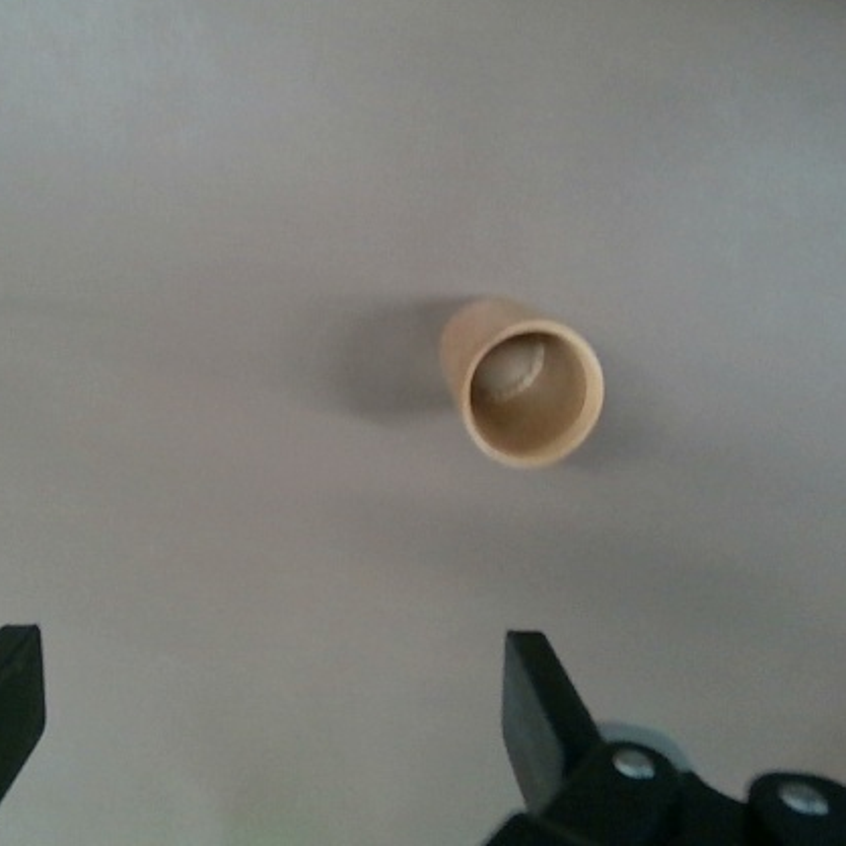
Q: Which direction and how far sideways to align the fingertips with the tan cup?
A: Right by 0.152m
Q: What is the depth gap between the gripper fingertips and the tan cup, along the approach direction only?
A: 0.403m
